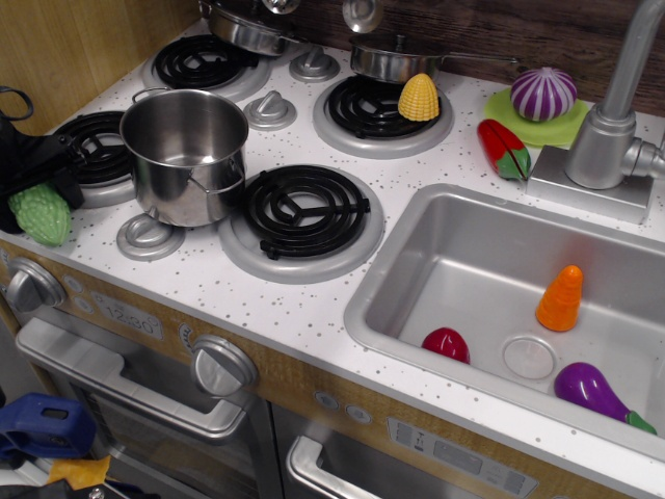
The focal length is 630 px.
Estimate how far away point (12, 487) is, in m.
0.26
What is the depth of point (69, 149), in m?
0.48
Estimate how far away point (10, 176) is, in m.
0.46
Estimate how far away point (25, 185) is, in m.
0.49
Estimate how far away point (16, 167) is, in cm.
45.9
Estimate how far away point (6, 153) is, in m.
0.44
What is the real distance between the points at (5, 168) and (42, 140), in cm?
3.5
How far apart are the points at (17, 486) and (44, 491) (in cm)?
5.9
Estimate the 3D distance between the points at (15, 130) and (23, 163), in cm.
3.5
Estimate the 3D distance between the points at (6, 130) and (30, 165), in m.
0.03
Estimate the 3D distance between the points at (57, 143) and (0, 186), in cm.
5.7
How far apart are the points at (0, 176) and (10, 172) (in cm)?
0.8
